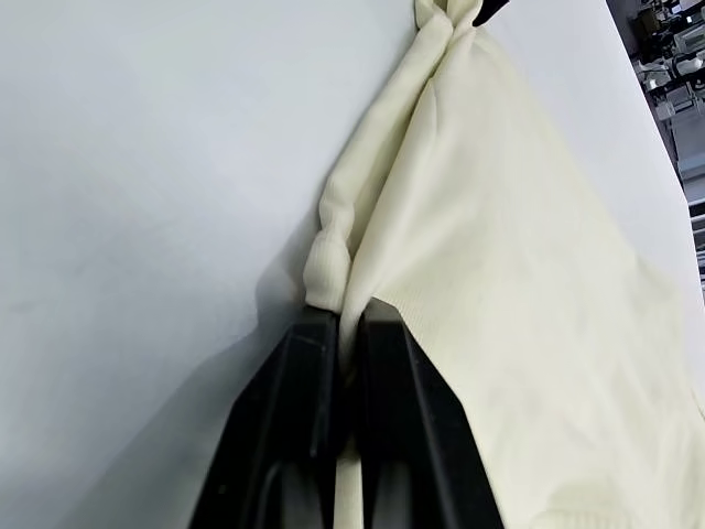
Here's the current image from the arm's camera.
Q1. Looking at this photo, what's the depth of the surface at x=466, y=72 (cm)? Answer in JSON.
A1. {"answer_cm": 15.1}

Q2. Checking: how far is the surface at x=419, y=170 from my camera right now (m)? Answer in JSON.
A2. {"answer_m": 0.110}

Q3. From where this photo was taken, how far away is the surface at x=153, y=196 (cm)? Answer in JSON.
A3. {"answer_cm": 7.5}

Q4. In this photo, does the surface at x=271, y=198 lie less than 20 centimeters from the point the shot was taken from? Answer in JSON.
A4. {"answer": true}

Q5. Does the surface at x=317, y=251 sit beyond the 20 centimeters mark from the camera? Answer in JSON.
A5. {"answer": false}

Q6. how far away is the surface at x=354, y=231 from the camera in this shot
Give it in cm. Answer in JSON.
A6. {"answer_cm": 9.3}

